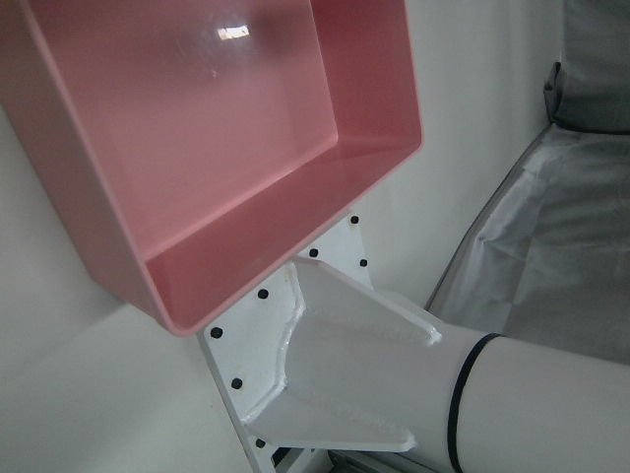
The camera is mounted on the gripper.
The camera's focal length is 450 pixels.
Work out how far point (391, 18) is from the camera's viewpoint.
42.2cm

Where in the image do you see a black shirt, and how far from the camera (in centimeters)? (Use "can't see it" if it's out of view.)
can't see it

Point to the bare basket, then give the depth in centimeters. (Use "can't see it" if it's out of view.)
(246, 148), 41.9cm

